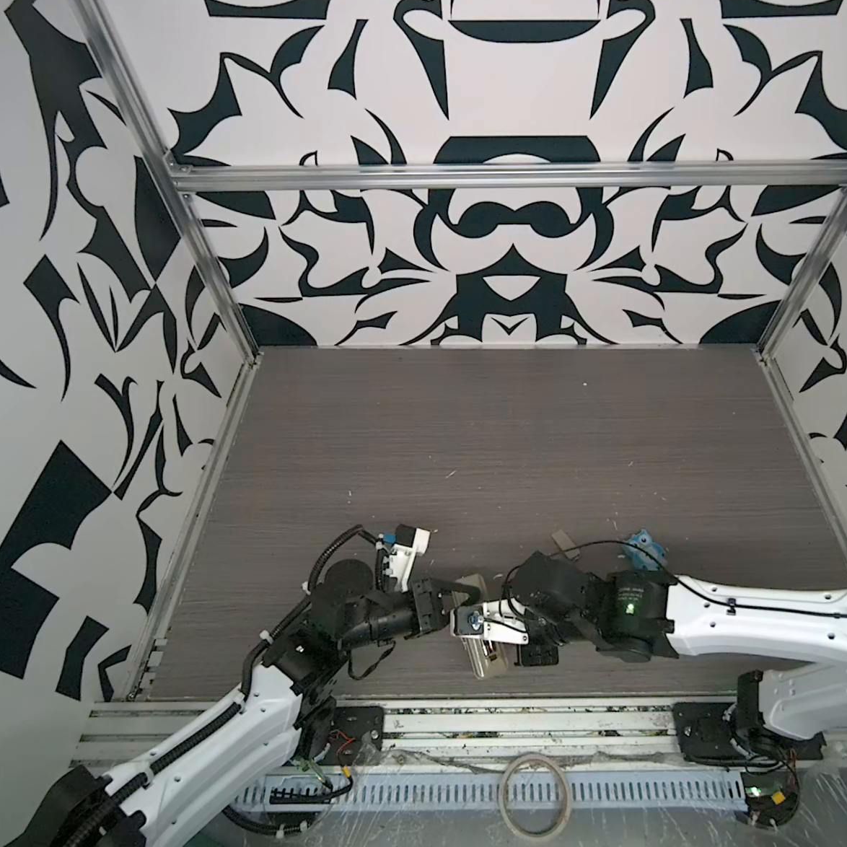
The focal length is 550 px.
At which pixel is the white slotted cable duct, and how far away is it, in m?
(670, 788), 0.721 m
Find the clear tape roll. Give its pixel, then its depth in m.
(568, 798), 0.694 m
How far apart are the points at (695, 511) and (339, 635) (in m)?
0.647
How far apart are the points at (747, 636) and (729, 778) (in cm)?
38.6
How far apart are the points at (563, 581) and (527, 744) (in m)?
0.345
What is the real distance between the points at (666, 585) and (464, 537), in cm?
46.1
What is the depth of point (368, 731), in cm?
75.0
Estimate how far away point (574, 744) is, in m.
0.751
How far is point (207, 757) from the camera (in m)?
0.501
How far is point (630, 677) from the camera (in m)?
0.808
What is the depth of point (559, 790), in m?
0.715
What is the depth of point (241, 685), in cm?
56.5
